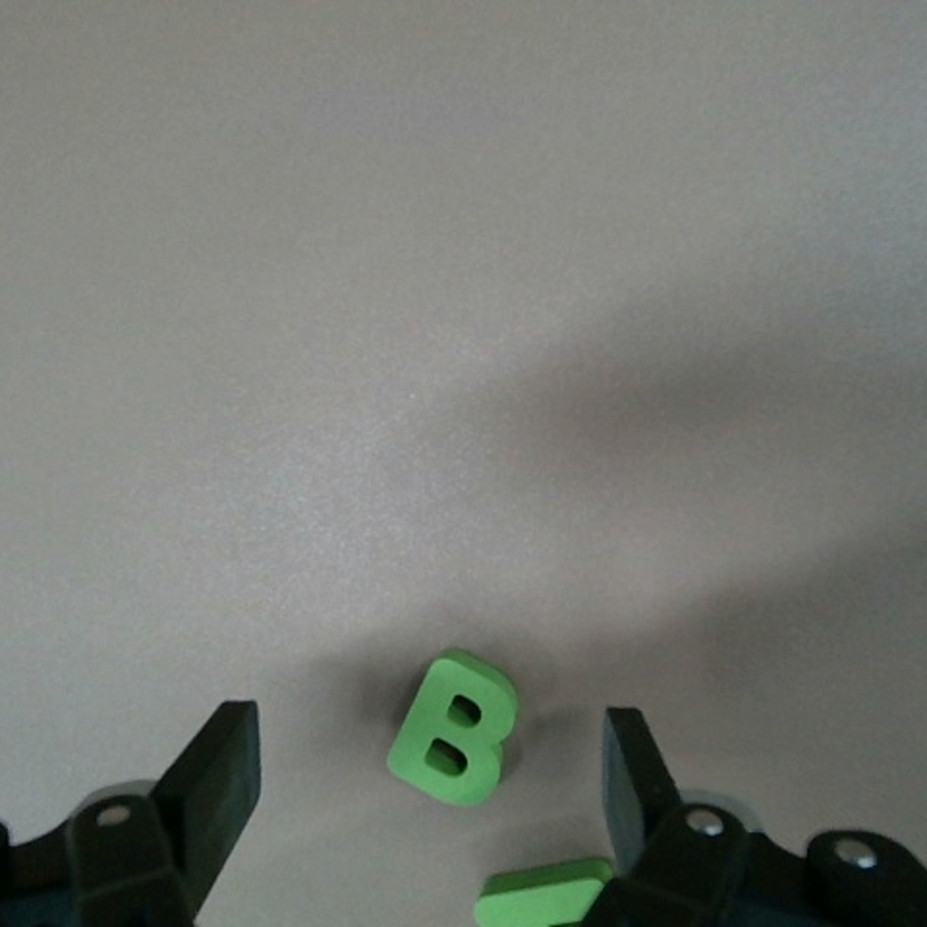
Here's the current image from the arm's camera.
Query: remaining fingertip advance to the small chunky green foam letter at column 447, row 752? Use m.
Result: The axial distance from the jaws to the small chunky green foam letter at column 447, row 752 is 0.010 m.
